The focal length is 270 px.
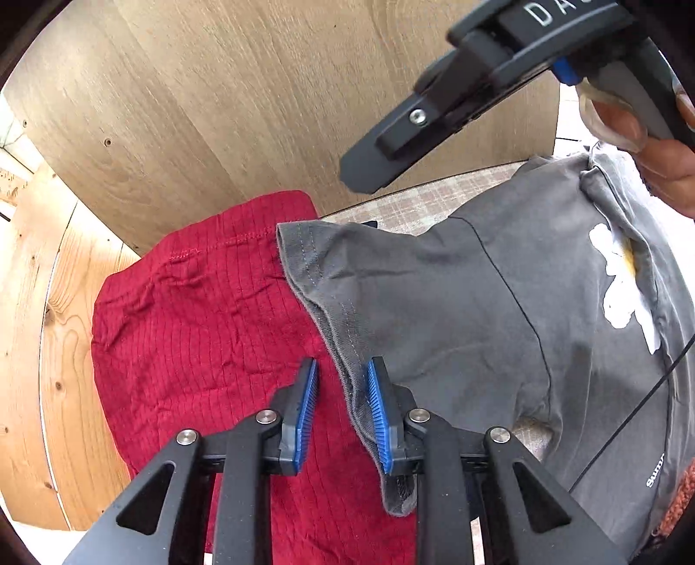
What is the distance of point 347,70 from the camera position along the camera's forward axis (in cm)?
16.0

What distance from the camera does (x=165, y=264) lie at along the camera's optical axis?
0.14m

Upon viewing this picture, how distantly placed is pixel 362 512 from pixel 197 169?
0.29 m

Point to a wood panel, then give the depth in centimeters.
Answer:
(261, 100), 17.0 centimeters

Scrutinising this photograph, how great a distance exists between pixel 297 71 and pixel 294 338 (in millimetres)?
200

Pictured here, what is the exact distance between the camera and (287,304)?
0.448 feet

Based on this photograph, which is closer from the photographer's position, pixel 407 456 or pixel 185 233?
pixel 407 456

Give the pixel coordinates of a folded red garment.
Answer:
(196, 330)

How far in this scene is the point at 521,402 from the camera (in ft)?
0.50

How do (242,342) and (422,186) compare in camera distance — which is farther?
(422,186)

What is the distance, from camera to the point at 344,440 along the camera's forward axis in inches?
4.39

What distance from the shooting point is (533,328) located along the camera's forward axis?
173 mm

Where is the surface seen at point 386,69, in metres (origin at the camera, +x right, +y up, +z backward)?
(0.036, 0.185, -0.161)

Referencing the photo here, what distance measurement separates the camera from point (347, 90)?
0.18 meters

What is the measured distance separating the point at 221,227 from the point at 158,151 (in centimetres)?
13.4

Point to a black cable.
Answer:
(631, 414)

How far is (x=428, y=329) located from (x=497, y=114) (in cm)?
23.8

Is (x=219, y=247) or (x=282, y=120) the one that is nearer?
(x=219, y=247)

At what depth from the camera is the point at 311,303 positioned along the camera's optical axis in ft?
0.42

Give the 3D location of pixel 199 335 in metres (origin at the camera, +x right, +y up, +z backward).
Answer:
(-0.082, -0.023, -0.136)

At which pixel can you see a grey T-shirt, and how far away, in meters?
[456,313], 0.163 meters
